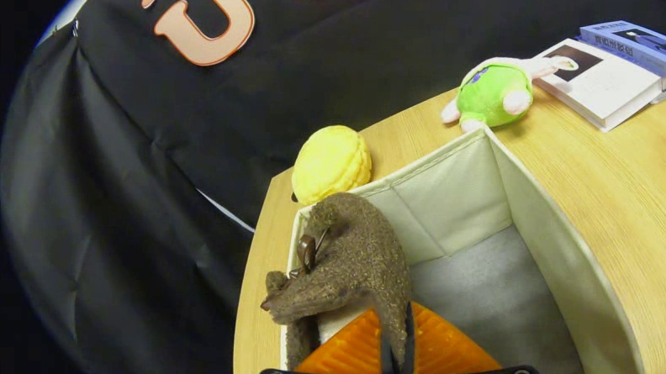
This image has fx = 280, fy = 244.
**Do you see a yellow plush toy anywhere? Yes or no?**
yes

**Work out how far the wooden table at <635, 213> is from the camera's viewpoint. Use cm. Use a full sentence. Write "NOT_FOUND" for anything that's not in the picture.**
The estimated depth of the wooden table at <635, 213> from the camera is 16.5 cm.

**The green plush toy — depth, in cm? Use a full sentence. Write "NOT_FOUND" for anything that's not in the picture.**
The distance from the camera to the green plush toy comes out to 32.9 cm.

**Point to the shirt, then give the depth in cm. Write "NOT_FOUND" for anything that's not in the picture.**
NOT_FOUND

